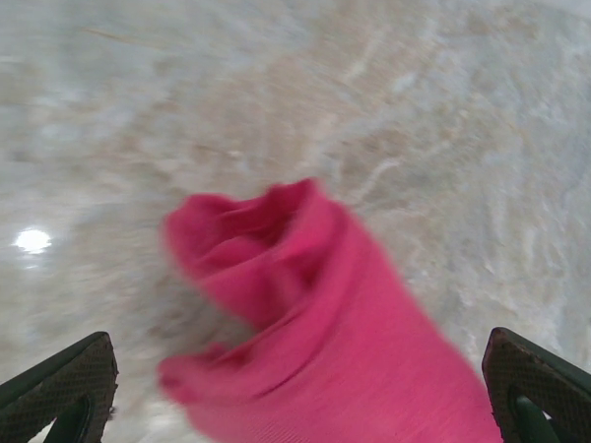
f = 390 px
The nearer to the camera, of pixel (571, 262) and pixel (333, 146), is pixel (333, 146).
In the depth comparison of pixel (497, 95) and pixel (131, 174), the closer one is pixel (131, 174).
distance from pixel (131, 174) to pixel (333, 146) is roughly 15.7 centimeters
In camera coordinates, pixel (483, 140) has a depth of 37.4 centimeters.
Measured from the camera, pixel (373, 220) is 32.6 centimeters away.
Straight-line distance, pixel (505, 380) to pixel (497, 95): 37.4 centimeters.
The depth at pixel (505, 380) is 8.6 centimeters.
